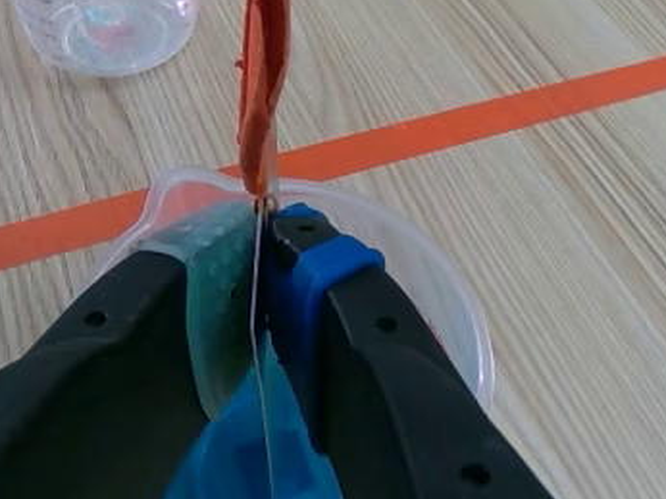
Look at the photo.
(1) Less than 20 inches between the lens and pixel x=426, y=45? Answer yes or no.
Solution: Yes.
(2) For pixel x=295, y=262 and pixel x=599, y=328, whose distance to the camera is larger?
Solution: Pixel x=599, y=328.
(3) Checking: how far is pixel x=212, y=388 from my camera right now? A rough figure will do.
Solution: 4 inches.
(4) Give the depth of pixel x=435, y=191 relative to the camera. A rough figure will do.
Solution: 12 inches.
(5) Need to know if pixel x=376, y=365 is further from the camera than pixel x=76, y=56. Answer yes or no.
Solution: No.
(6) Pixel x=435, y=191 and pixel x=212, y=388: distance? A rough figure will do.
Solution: 8 inches.
